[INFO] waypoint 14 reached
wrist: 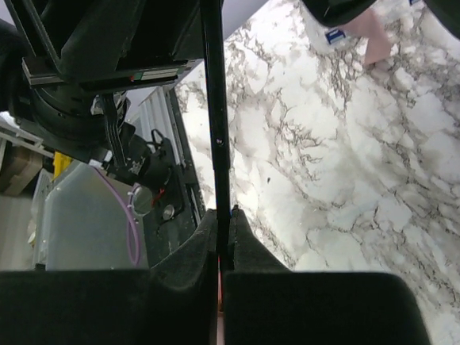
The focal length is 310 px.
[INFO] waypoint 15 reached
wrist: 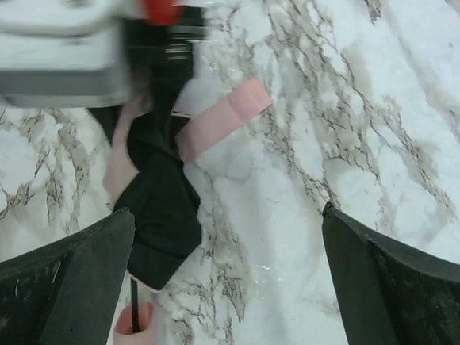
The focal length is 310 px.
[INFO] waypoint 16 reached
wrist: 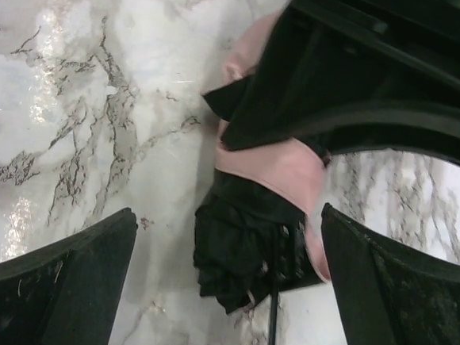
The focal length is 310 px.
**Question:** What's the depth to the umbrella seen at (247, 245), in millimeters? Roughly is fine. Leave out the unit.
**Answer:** 160

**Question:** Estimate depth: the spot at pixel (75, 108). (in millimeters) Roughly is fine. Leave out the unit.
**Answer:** 182

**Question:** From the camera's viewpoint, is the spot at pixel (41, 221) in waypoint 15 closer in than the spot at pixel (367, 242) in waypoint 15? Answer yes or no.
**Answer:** no

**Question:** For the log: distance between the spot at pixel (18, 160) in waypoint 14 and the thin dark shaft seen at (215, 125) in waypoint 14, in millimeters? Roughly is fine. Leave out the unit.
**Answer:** 2692

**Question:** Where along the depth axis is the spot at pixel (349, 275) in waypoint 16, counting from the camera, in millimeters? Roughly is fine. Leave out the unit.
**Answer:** 112

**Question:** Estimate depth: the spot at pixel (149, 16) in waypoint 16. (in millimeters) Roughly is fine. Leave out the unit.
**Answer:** 197

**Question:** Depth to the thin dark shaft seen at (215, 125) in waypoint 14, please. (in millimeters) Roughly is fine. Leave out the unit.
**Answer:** 116

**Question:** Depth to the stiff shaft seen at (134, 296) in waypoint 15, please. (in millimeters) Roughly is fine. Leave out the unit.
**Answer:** 237

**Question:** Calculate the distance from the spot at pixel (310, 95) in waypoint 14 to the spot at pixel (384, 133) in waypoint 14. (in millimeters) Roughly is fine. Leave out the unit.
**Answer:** 145

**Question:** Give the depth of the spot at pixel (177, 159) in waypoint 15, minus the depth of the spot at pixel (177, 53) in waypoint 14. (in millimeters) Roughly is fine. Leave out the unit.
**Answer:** 97

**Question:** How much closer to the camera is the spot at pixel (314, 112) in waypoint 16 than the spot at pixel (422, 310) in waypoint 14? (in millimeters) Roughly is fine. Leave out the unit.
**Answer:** 168

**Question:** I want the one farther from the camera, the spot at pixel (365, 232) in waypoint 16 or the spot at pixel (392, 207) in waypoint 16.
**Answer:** spot at pixel (392, 207) in waypoint 16

